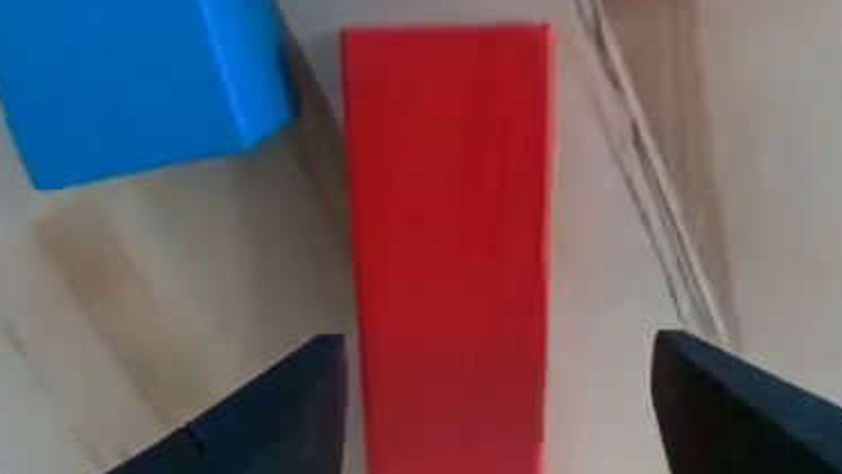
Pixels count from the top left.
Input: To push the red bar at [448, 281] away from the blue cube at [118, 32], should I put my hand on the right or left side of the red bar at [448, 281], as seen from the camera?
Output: left
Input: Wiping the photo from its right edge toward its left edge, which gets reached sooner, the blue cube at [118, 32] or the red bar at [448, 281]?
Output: the red bar
